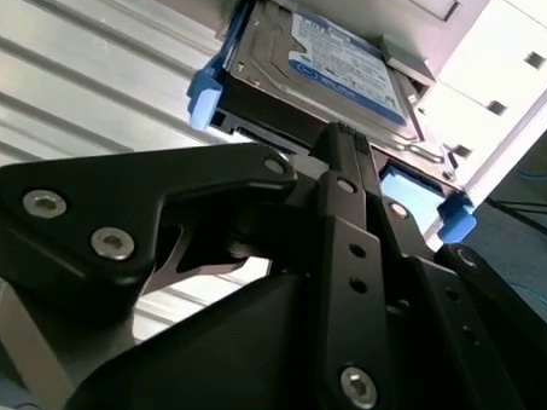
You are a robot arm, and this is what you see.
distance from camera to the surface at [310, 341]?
roughly 2.9 inches
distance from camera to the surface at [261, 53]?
roughly 7.3 inches
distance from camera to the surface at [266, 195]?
roughly 4.3 inches
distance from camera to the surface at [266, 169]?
roughly 4.4 inches
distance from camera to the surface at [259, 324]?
roughly 3.0 inches
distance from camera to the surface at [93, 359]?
roughly 2.8 inches
